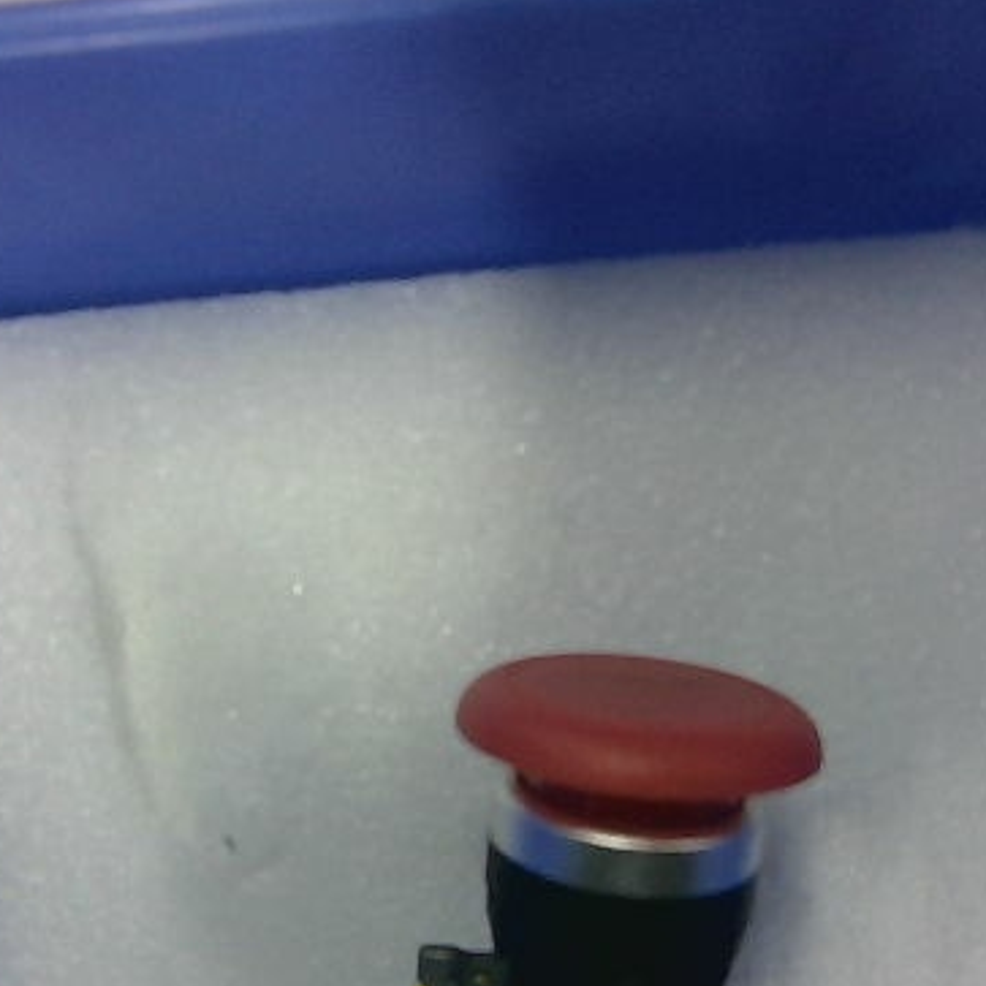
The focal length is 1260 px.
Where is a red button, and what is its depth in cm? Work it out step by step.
Pixel: (598, 732)
Edge pixels: (456, 717), (817, 764)
Apparent span = sqrt((817 - 456)^2 + (764 - 717)^2) = 364 px
Actual span: about 3.8 cm
Depth = focal length * actual span / apparent span = 1260 * 3.8 / 364 = 13.2 cm
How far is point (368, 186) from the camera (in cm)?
13.8
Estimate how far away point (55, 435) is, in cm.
15.5
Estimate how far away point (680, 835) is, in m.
0.125
